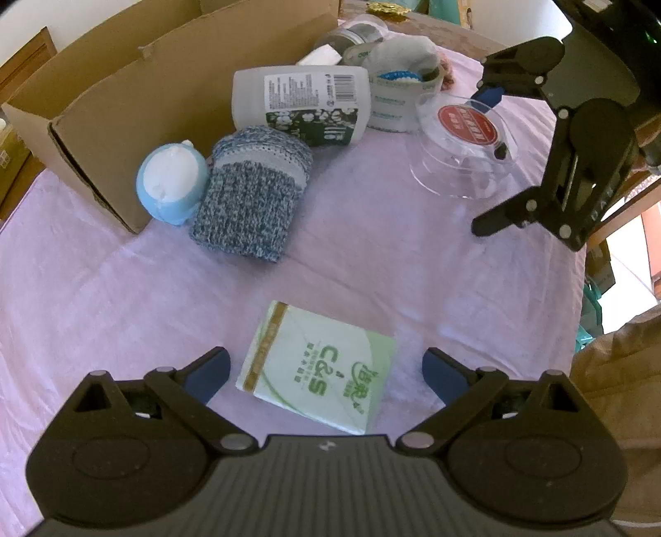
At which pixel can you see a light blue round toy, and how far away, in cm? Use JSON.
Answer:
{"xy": [171, 188], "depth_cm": 14.3}

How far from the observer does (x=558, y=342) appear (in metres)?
0.150

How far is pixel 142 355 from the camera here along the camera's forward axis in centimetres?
14.8

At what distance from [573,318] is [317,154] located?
0.215 metres

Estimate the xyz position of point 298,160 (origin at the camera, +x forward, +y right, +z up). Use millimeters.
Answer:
(167, -16, 67)

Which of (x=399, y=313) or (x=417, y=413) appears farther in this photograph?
(x=399, y=313)

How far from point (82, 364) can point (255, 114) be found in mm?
187

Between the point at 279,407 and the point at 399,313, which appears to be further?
the point at 399,313

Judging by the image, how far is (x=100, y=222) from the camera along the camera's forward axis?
187 millimetres

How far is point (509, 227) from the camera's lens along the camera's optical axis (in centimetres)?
18.4

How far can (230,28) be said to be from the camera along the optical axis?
0.140m

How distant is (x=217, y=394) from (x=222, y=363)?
0.091 ft

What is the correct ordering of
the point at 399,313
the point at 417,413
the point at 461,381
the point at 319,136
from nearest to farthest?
1. the point at 461,381
2. the point at 417,413
3. the point at 399,313
4. the point at 319,136

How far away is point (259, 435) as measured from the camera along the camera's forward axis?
5.25 inches

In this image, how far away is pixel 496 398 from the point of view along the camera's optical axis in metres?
0.077

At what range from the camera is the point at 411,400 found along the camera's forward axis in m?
0.141

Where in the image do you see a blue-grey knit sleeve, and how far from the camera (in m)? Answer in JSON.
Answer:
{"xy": [252, 198], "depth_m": 0.151}

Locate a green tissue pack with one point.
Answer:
(318, 367)

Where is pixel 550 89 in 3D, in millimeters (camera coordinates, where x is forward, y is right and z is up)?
(124, 139, 117)

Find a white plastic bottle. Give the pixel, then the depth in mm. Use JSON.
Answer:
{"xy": [301, 105], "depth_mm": 156}

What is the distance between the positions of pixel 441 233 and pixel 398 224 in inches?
1.12
